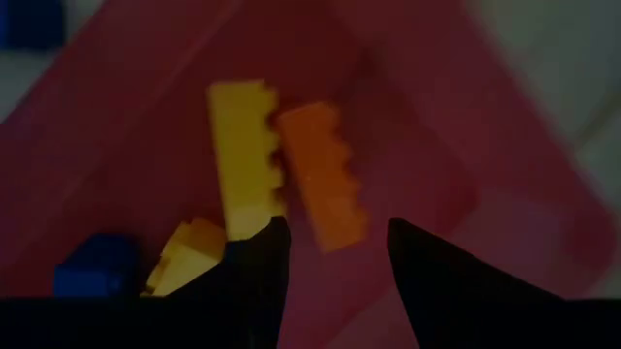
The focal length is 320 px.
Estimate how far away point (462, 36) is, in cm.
15.6
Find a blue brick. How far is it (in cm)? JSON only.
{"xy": [92, 271], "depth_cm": 12.9}
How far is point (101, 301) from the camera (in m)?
0.034
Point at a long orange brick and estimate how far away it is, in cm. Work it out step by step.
Position in the image: (322, 174)
Opposite edges: (302, 105), (348, 246)
Size in pixels = √((348 − 302)² + (246 − 105)²) = 148 px
Physical size ≈ 6.2 cm
Depth = focal length × physical size / size in pixels = 320 × 6.2 / 148 = 13.4 cm
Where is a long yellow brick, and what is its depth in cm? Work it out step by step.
Position in the image: (243, 154)
Opposite edges: (216, 162), (271, 157)
Size in pixels = √((271 − 216)² + (162 − 157)²) = 55 px
Physical size ≈ 2.2 cm
Depth = focal length × physical size / size in pixels = 320 × 2.2 / 55 = 12.8 cm
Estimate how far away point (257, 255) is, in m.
0.074
